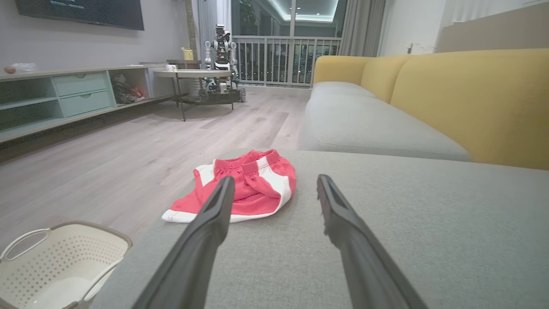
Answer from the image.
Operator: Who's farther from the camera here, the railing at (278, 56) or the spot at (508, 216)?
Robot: The railing at (278, 56).
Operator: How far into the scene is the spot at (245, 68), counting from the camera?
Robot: 4.15 meters.
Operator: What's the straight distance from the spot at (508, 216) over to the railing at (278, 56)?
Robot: 4.22 meters.
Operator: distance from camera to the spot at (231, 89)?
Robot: 3.00 meters.
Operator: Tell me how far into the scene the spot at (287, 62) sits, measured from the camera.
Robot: 3.94 meters.
